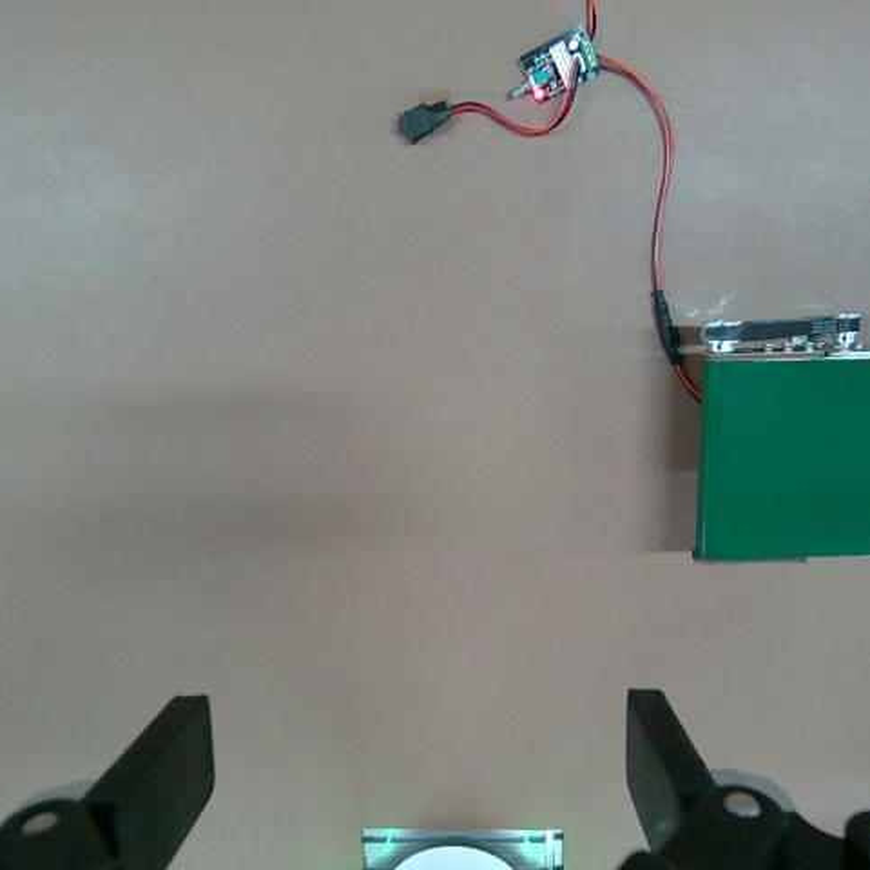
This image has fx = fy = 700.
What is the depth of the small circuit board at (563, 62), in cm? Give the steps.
True size ≈ 6.2 cm
Edge pixels: (513, 89), (593, 47)
Size in the image = sqrt((593 - 513)^2 + (89 - 47)^2) = 90 px
Depth = focal length * true size / size in the image = 700 * 6.2 / 90 = 48.2 cm
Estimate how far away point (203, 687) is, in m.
0.644
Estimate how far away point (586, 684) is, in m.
0.633
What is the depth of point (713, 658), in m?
0.622
